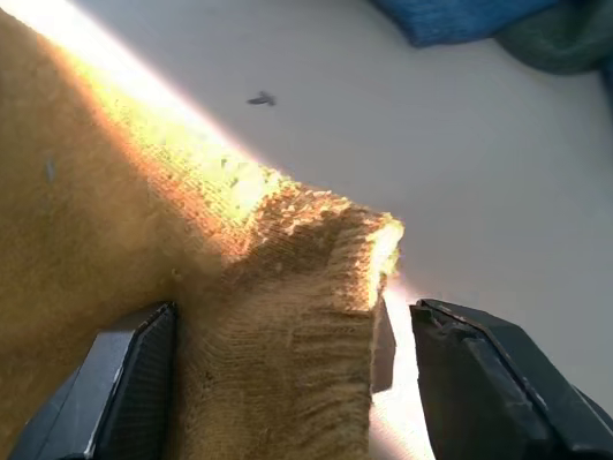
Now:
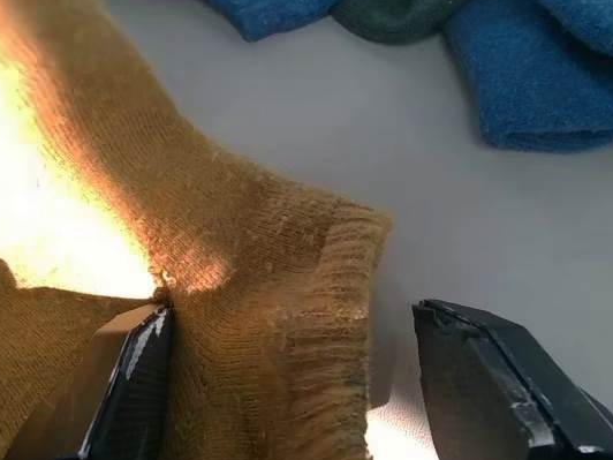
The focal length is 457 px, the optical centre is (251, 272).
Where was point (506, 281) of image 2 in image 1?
out of view
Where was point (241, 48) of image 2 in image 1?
[405, 53]
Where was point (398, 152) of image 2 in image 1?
[545, 168]
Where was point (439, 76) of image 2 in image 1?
[593, 109]
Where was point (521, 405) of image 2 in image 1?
on the gripper
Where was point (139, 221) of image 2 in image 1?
moved
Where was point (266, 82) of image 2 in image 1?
[427, 85]
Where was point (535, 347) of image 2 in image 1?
on the gripper
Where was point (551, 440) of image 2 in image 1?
on the gripper
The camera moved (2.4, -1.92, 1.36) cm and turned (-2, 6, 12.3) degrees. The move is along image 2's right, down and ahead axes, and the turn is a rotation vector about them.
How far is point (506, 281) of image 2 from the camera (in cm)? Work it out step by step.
Match in image 1: out of view, so can't triangulate
Depth by eye ≈ 11.2 cm
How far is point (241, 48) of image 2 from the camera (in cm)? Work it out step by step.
Match in image 1: (405, 53)
Lens distortion: small
With the camera's turn undone = (405, 53) rotated by (2, -6, -12.3) degrees = (305, 16)
Disparity in x = 305 - 241 = 64 px
Pixels from centre = 305 - 251 = 54 px
Depth = (focal length * move right - pixels from centre * move ahead) / disparity = (457 * 2.4 - 54 * 1.36) / 64 = (1096.8 - 73.44) / 64 = 1023.36 / 64 = 16.0 cm
